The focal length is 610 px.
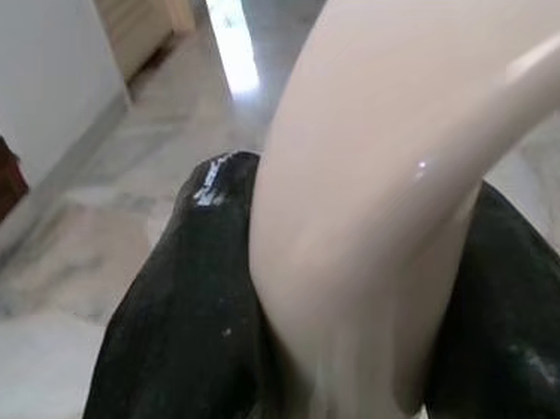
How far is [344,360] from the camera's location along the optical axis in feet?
0.203

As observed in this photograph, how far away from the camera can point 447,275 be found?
6.0cm

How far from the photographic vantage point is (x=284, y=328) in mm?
61

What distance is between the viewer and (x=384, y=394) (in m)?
0.068

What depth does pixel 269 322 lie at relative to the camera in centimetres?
6.2

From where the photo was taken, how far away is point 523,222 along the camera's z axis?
0.241 ft

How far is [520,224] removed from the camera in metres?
0.073

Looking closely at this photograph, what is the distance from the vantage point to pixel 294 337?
6.1 centimetres
